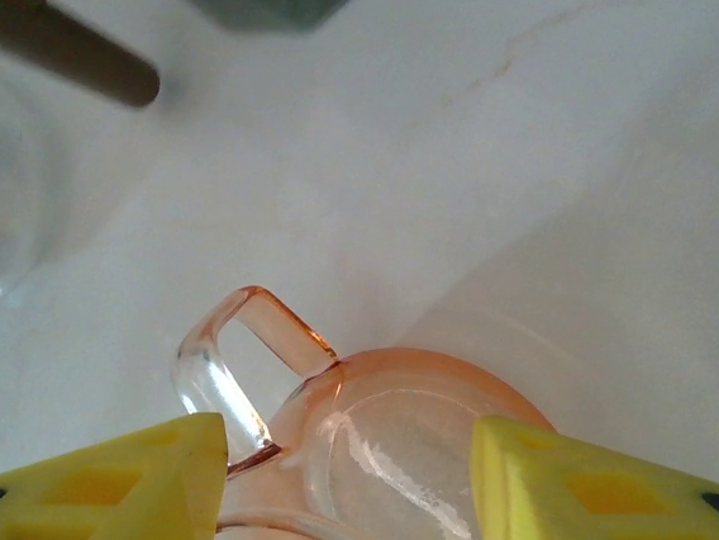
What's the camera depth reading for the surface at (61,151)?
approx. 21.3 centimeters

Please report the distance between the lens and the surface at (389,437).
approx. 15.2 centimeters

How far into the scene is the surface at (501,284), counting from the camera?
approx. 15.2 centimeters

I'd like to know which is nearer the camera: the surface at (271,129) or the surface at (20,124).
the surface at (271,129)

Tell me how far into the scene the surface at (580,176) sits, measured from the camera.
approx. 14.3 centimeters

